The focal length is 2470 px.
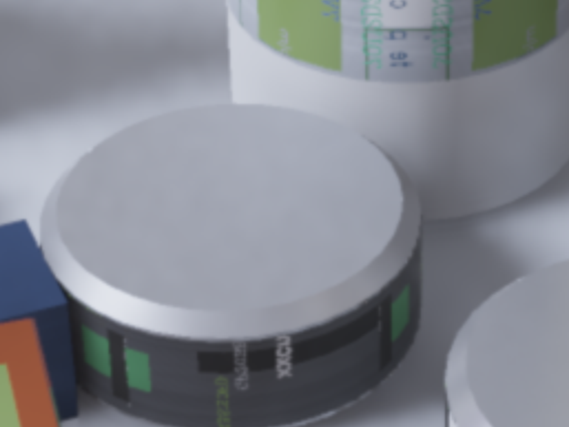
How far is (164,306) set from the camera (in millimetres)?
520

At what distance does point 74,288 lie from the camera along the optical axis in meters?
0.531

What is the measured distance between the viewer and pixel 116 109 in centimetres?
64.1

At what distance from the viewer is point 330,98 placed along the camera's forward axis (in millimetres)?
579

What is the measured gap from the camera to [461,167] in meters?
0.588

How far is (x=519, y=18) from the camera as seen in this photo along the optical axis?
570 mm

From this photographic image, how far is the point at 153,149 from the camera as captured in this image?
1.856 ft
